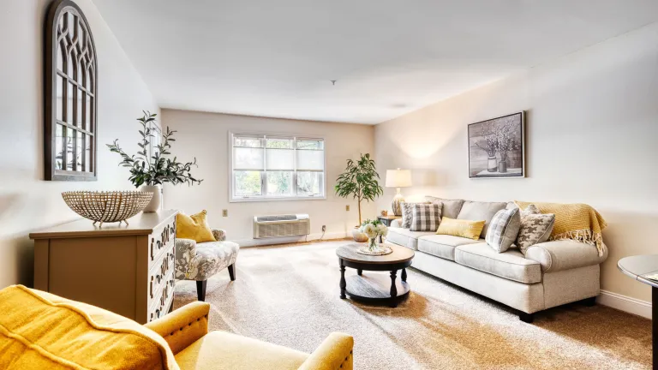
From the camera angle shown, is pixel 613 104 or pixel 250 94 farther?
pixel 250 94

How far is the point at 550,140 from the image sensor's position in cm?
330

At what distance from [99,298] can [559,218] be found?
3.53 m

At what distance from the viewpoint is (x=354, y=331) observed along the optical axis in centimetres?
238

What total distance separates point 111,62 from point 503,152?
13.5ft

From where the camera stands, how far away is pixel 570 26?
8.46 ft

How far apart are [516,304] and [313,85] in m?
3.19

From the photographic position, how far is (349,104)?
193 inches

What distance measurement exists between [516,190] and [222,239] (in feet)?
11.4

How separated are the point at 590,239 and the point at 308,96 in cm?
359

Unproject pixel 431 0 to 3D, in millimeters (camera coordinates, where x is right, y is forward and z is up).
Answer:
(718, 2180, 1295)

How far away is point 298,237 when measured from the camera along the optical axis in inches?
233

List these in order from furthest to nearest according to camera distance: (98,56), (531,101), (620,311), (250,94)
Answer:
(250,94) > (531,101) > (620,311) > (98,56)

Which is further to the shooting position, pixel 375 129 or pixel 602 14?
pixel 375 129

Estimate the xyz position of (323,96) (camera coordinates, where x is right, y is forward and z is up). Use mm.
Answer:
(-80, 4473, 1276)

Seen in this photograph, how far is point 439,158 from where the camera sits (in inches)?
190

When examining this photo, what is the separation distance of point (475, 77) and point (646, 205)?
207 centimetres

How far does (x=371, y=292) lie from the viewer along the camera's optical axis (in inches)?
122

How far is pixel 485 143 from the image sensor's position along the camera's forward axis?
13.1ft

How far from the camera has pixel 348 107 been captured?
5.11 meters

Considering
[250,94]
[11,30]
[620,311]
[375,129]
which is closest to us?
[11,30]

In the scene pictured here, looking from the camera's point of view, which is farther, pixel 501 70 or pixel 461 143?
pixel 461 143

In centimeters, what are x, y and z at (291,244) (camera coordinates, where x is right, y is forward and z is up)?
(-69, 571, -110)
